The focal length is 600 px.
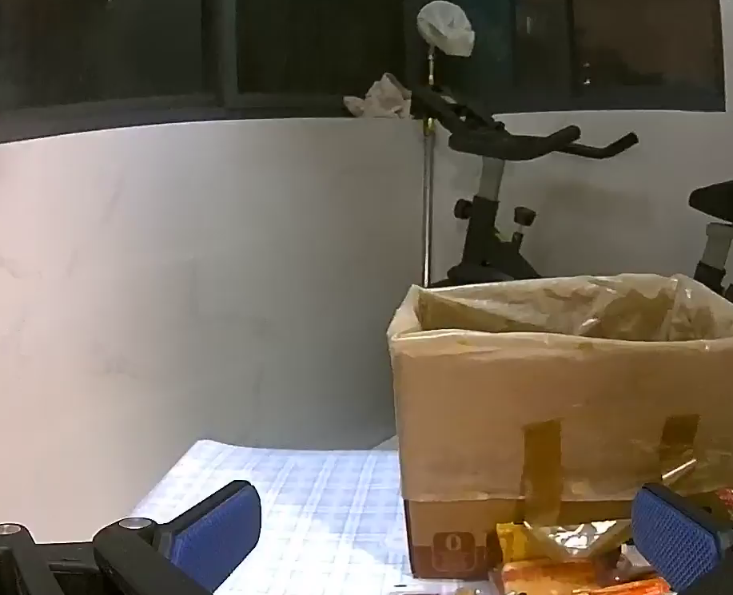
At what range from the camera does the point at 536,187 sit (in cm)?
160.8

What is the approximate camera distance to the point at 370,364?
1707 millimetres

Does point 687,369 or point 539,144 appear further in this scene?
point 539,144

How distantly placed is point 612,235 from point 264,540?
4.097 feet

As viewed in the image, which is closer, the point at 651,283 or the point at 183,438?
the point at 651,283

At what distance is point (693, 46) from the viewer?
4.148 feet

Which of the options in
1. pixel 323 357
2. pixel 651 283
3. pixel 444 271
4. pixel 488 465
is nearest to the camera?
pixel 488 465

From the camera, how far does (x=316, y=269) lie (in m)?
1.549

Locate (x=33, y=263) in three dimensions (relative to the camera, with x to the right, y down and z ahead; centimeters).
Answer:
(-64.3, -7.6, 102.9)

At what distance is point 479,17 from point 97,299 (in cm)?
146.2

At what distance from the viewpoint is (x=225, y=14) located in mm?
1398

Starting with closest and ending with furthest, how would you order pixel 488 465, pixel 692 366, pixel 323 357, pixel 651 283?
pixel 692 366
pixel 488 465
pixel 651 283
pixel 323 357

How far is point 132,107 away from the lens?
49.52 inches

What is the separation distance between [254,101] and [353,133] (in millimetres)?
296

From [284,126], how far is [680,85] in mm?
1008

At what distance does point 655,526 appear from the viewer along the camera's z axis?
114 mm

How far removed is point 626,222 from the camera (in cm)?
143.5

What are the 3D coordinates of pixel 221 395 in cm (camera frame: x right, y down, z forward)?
(-34.1, 22.2, 135.6)

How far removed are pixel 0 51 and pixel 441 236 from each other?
1.348 metres

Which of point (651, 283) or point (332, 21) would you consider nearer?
point (651, 283)

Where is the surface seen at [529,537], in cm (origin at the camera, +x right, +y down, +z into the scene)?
(11.9, 17.9, 41.1)

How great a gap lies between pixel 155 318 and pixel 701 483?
110.0cm

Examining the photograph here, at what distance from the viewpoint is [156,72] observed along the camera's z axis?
1.319 m
